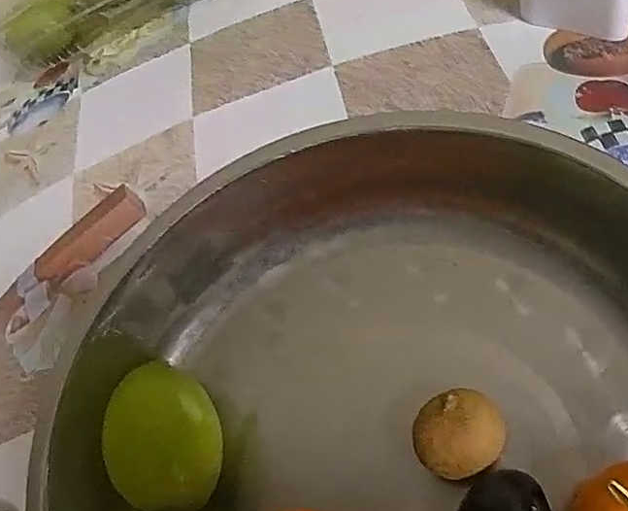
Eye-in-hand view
> What is the direct line distance between the surface at [390, 387] and the surface at [0, 376]?
My estimate is 18.0 cm.
> What is the direct line distance between the surface at [347, 287] and the surface at [148, 458]?
My estimate is 8.6 cm.
> What is the direct line distance between the surface at [249, 361] and the surface at [148, 187]?
My estimate is 10.4 cm.
